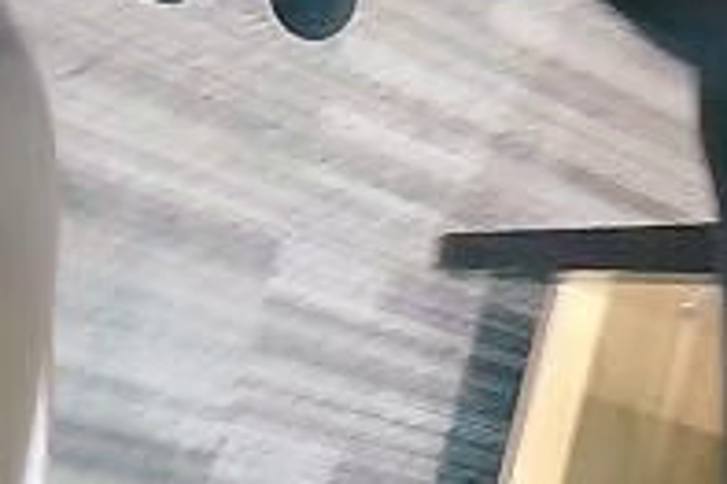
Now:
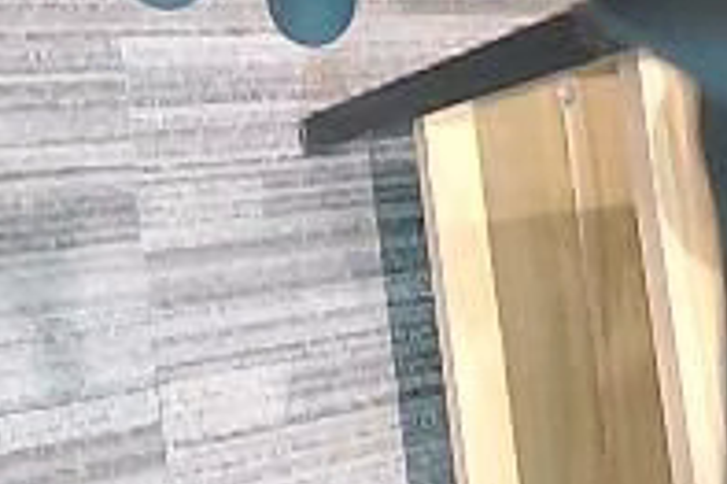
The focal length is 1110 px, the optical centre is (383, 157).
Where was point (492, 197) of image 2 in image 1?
[597, 374]
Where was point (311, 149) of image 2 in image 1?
[440, 265]
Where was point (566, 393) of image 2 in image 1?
out of view
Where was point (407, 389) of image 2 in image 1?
out of view
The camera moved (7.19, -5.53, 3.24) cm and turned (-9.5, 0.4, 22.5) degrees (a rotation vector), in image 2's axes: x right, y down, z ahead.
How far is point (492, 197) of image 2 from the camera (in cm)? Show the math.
In image 1: (597, 374)
Lens distortion: small
With the camera's turn undone = (597, 374) rotated by (9.5, -0.4, -22.5) degrees = (617, 97)
Parallax in x = 617 - 492 = 125 px
Pixels from centre = 617 - 383 = 234 px
Depth = (focal length · move right - pixels from centre · move ahead) / parallax = (1110 · 7.19 - 234 · 3.24) / 125 = (7980.9 - 758.16) / 125 = 7222.74 / 125 = 57.8 cm
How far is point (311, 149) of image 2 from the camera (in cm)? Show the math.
In image 1: (440, 265)
Lens distortion: small
With the camera's turn undone = (440, 265) rotated by (9.5, -0.4, -22.5) degrees = (434, 57)
Parallax in x = 434 - 311 = 123 px
Pixels from centre = 434 - 383 = 51 px
Depth = (focal length · move right - pixels from centre · move ahead) / parallax = (1110 · 7.19 - 51 · 3.24) / 123 = (7980.9 - 165.24) / 123 = 7815.66 / 123 = 63.5 cm
